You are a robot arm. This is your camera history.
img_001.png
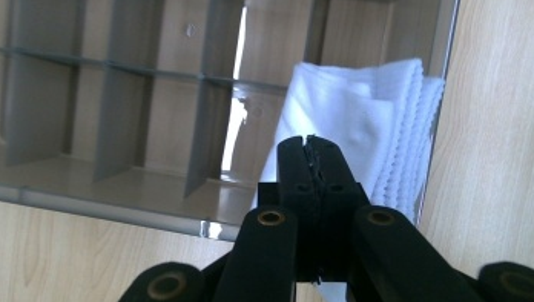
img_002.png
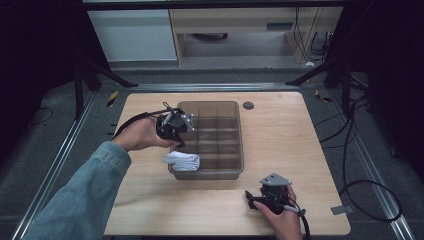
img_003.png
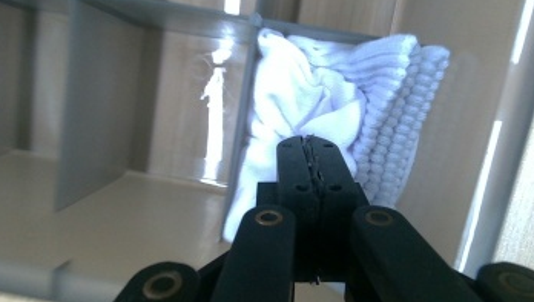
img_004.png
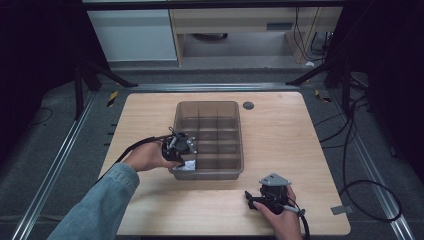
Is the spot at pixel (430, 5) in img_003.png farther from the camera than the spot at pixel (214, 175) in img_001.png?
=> no
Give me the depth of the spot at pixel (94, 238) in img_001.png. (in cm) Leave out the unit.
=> 25.7
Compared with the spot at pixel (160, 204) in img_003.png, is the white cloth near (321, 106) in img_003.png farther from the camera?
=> no
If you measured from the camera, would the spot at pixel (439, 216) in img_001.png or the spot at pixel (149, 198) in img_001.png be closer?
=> spot at pixel (149, 198) in img_001.png
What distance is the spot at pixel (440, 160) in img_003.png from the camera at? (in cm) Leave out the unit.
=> 9.1
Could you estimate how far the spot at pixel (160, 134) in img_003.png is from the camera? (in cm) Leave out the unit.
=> 15.6
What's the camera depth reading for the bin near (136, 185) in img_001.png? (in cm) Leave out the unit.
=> 21.2
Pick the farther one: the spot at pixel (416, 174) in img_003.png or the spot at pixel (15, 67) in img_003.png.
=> spot at pixel (15, 67) in img_003.png
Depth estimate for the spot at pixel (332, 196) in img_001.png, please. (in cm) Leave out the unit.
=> 7.7
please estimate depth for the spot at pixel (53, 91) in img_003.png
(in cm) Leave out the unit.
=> 15.6
